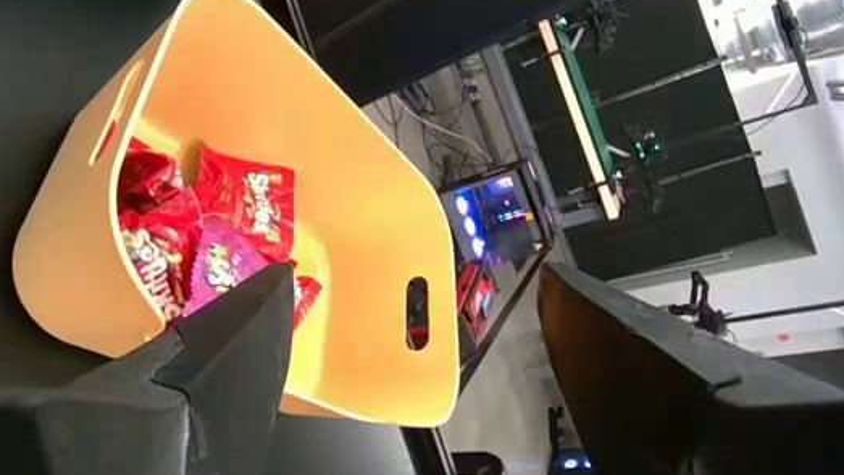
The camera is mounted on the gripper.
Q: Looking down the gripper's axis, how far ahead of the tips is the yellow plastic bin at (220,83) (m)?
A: 0.242
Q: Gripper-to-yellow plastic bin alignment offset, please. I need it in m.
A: left by 0.104, up by 0.006
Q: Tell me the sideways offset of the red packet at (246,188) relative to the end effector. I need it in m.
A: left by 0.093
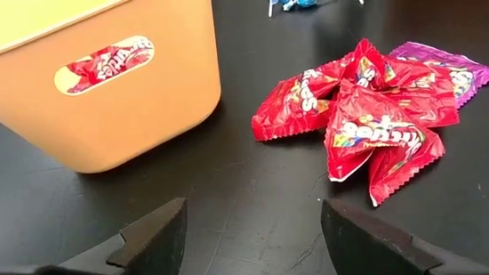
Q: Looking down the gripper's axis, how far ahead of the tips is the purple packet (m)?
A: 0.129
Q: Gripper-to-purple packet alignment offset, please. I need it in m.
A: right by 0.174, up by 0.044
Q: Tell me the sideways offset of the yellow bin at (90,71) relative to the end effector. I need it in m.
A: left by 0.093
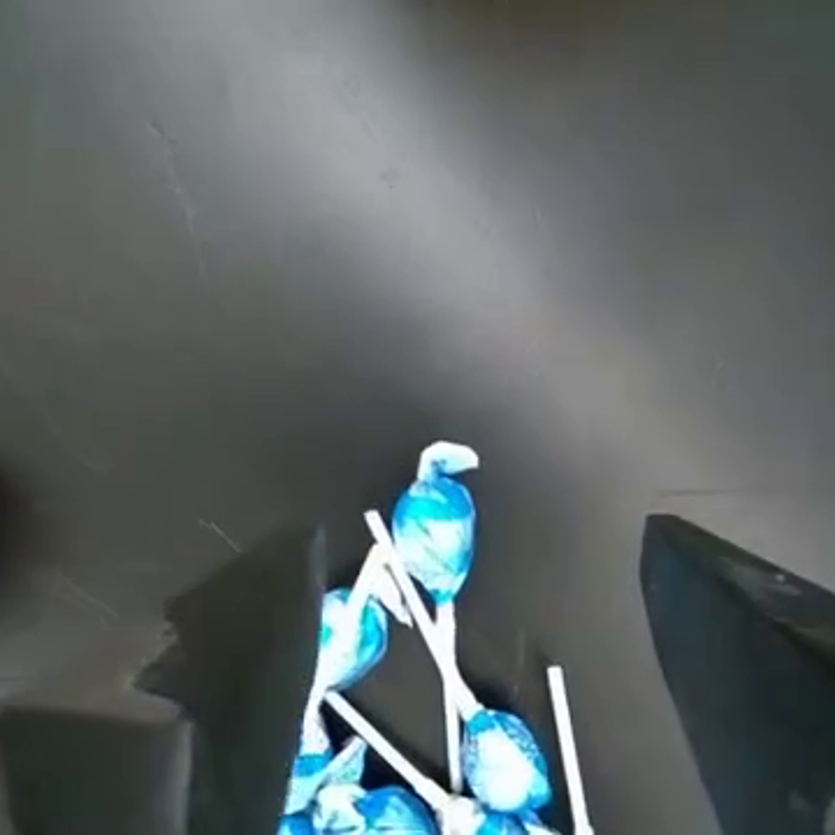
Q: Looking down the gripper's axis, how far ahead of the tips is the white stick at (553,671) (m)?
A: 0.050
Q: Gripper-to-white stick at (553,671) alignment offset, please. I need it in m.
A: right by 0.024, down by 0.062
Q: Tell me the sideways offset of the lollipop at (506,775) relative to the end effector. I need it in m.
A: right by 0.012
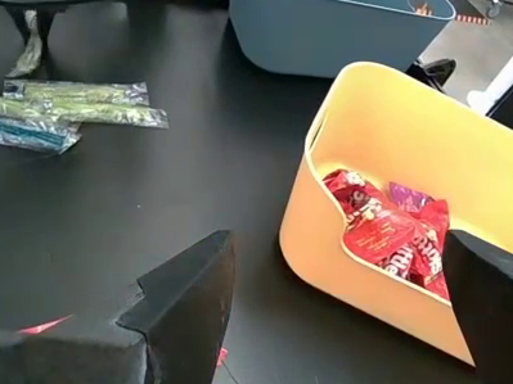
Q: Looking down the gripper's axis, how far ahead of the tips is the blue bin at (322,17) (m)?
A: 0.395
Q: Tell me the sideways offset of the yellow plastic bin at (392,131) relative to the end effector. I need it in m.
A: right by 0.082
